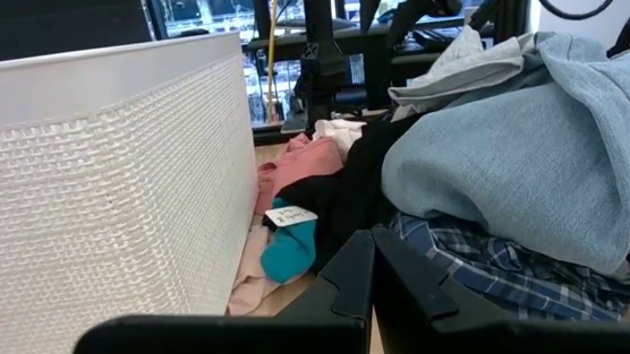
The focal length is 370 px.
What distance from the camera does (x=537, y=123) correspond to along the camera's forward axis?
0.266 meters

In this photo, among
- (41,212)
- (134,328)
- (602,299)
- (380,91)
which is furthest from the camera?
(380,91)

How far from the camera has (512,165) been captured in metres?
0.261

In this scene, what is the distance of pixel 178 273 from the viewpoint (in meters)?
0.237

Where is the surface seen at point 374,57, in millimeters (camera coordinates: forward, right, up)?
(1289, 211, 422)

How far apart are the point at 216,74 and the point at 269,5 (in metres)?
1.144

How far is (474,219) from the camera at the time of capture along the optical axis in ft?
0.945

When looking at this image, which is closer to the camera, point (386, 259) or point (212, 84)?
point (386, 259)

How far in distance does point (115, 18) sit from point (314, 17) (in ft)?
10.105

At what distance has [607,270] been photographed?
22.7 cm

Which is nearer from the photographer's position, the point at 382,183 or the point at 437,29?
the point at 382,183

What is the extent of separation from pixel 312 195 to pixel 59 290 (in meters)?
0.269

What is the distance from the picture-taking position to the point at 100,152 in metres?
0.184

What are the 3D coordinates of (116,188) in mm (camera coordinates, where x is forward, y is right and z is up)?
(193, -103, -6)

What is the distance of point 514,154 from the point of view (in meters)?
0.263

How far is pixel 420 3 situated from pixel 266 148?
42.2 cm

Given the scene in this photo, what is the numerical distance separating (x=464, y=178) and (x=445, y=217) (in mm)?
49

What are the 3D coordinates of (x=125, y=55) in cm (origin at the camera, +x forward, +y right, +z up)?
(19.0, -9.6, 6.1)

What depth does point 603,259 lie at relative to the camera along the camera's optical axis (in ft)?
0.735

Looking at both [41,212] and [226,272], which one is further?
[226,272]

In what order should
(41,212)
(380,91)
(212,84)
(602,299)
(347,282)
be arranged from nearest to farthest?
(347,282), (41,212), (602,299), (212,84), (380,91)

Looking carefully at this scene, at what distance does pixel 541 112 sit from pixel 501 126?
2.9 cm

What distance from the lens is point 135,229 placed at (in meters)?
0.206
